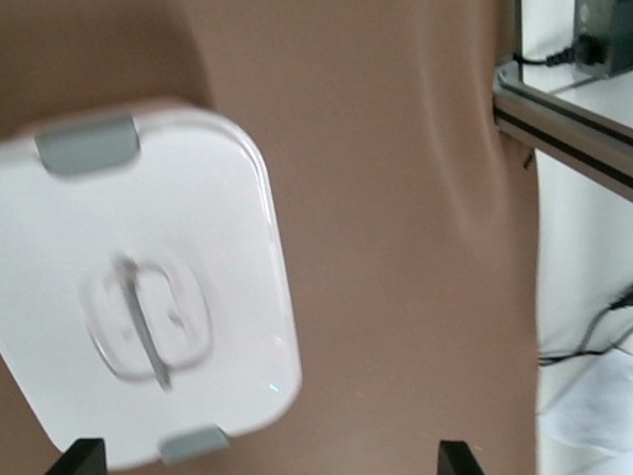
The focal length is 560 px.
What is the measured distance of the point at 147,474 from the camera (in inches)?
29.54

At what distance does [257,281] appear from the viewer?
0.47 m

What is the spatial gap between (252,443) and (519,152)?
1.721ft

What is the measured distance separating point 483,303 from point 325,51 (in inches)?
16.45

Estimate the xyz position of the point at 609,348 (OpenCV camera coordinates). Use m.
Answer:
(0.483, 0.183, 0.923)

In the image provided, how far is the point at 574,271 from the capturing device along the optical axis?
0.81 m

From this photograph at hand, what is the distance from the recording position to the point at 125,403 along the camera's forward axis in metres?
0.49

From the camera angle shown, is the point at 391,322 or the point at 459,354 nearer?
the point at 391,322

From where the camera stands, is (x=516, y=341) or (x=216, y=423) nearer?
(x=216, y=423)

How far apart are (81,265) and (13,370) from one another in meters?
0.11

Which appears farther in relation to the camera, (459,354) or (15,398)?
(459,354)

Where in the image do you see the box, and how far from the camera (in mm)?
(122,283), 435 mm

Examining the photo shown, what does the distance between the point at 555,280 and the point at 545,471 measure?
0.47 meters

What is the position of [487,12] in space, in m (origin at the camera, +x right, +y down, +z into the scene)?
(0.176, -0.232, 0.587)

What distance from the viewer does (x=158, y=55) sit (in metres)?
0.51

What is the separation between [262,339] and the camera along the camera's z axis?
0.50 m

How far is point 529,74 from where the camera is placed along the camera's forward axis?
64.0 centimetres

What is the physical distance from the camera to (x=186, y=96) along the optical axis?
0.54 m
